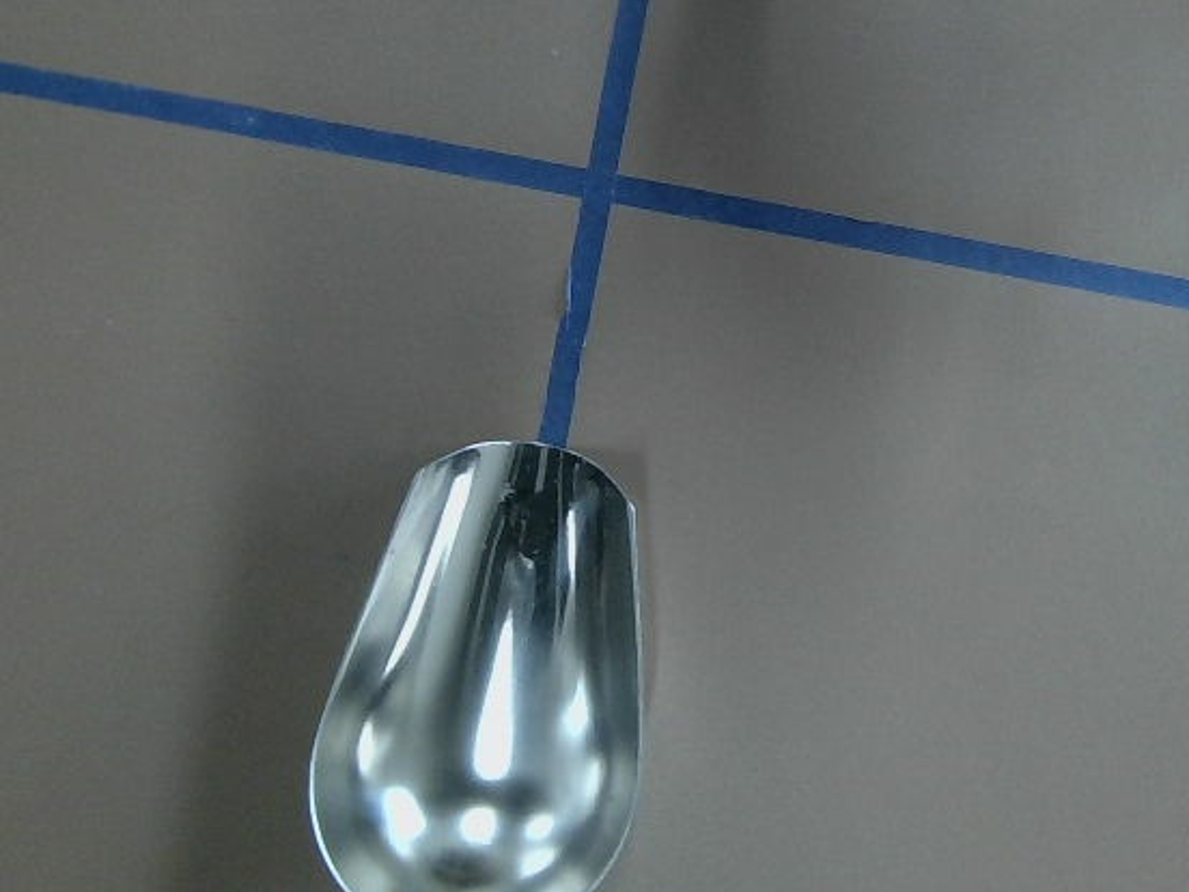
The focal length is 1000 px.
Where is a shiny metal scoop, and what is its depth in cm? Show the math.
Location: (477, 753)
Opposite edges: (337, 677), (638, 677)
Span in the image = 638 − 337 = 301 px
Real span ≈ 9.3 cm
Depth = focal length × real span / span in the image = 1000 × 9.3 / 301 = 30.9 cm
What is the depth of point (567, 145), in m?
0.336
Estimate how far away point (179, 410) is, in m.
0.332
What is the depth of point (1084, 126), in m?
0.342
